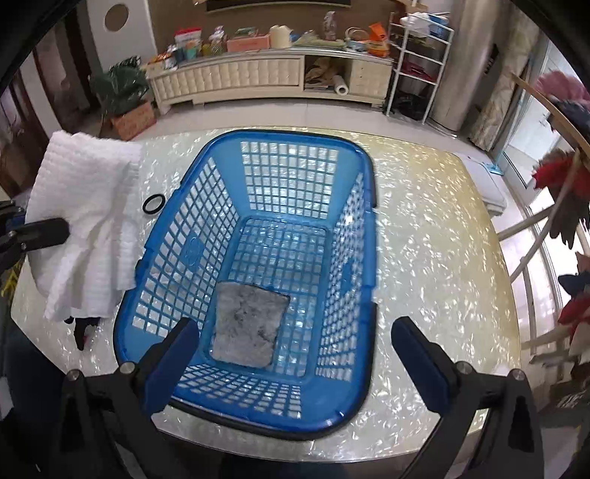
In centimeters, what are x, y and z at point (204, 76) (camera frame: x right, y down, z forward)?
(-63.2, -115.9, 121.8)

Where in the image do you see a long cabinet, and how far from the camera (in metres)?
(234,80), 1.277 metres

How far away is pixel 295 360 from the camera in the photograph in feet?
0.76

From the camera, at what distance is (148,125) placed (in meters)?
1.34

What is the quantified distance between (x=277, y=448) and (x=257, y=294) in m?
0.19

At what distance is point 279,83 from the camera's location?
1.31 metres

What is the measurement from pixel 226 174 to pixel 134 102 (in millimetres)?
1662

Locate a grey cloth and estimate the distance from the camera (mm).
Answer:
[249, 323], 246 mm

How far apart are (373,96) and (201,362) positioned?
174.4 cm

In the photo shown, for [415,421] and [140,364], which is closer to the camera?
[140,364]

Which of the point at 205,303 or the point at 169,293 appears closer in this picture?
the point at 169,293

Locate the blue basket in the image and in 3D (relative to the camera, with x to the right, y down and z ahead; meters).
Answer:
(181, 222), at (-0.112, -0.018, 0.208)

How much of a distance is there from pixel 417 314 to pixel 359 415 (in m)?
0.15

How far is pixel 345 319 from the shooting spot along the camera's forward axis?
17.8cm

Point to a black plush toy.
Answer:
(82, 327)

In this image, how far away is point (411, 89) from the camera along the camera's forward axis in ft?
4.52

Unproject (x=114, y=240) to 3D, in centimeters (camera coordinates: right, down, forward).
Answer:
(-11.4, -0.1, 11.2)

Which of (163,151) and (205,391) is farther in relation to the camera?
(163,151)

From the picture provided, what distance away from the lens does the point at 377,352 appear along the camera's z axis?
23.8 cm

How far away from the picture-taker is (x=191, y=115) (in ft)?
4.51

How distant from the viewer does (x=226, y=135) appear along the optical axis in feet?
0.79
